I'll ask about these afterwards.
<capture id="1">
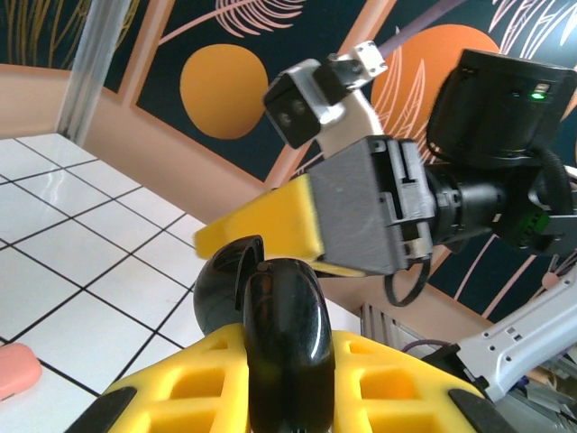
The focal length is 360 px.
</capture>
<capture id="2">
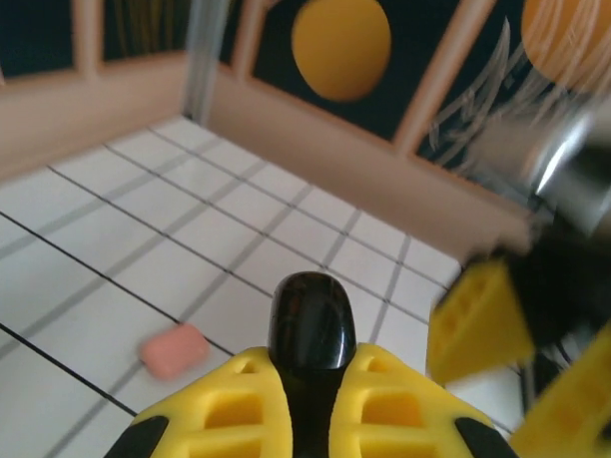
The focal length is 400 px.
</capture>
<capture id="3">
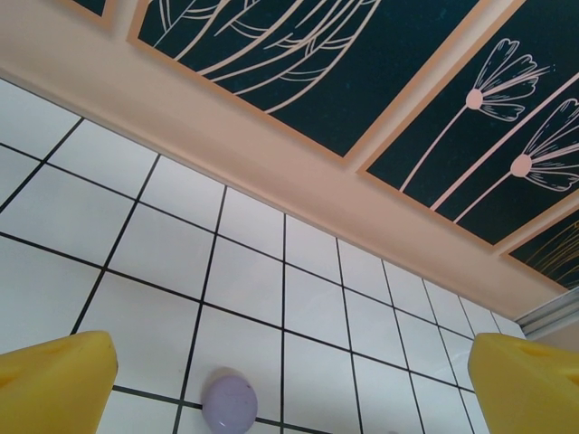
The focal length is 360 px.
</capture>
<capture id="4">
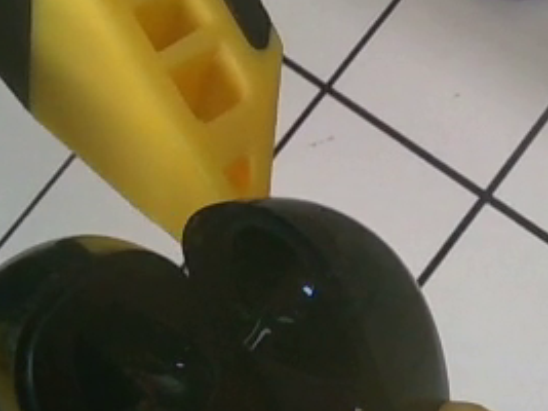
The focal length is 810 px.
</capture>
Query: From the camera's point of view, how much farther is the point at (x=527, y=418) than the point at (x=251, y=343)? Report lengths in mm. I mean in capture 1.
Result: 639 mm
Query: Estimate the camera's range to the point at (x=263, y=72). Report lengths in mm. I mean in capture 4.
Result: 132 mm
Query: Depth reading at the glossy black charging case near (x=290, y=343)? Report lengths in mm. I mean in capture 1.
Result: 71 mm
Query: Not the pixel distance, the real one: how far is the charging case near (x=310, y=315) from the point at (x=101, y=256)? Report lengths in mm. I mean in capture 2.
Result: 440 mm
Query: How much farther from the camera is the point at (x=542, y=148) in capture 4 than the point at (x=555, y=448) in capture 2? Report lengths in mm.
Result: 207 mm
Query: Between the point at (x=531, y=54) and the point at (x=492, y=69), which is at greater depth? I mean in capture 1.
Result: the point at (x=531, y=54)
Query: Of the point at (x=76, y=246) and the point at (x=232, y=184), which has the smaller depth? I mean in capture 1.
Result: the point at (x=76, y=246)
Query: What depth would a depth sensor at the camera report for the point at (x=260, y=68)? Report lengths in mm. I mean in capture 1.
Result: 663 mm
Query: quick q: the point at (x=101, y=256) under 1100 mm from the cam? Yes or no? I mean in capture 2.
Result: yes
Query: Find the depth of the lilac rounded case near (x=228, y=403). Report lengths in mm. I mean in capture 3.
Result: 300 mm
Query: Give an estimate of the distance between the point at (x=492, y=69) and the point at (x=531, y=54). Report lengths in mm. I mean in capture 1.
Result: 518 mm
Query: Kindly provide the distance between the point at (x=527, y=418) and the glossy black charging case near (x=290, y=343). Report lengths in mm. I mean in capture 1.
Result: 891 mm
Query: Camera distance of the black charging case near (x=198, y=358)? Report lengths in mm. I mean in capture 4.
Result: 92 mm
